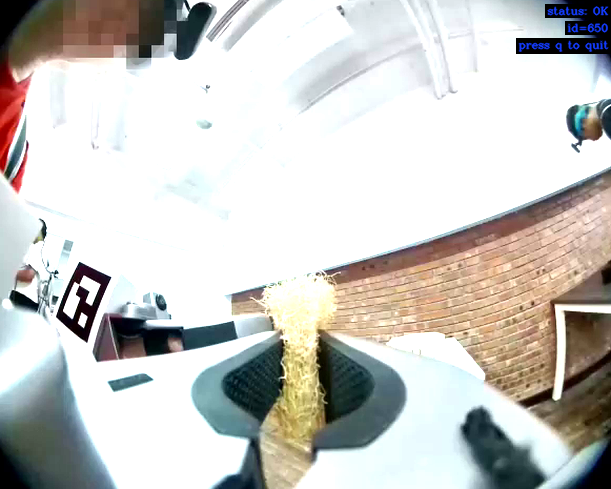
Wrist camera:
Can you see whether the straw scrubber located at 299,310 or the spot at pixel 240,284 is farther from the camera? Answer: the spot at pixel 240,284
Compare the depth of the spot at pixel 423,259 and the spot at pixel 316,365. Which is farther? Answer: the spot at pixel 423,259
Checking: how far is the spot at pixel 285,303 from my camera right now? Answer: approximately 3.7 in
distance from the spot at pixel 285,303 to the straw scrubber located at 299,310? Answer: approximately 0.4 in
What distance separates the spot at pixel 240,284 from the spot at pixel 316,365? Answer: approximately 97.7 in
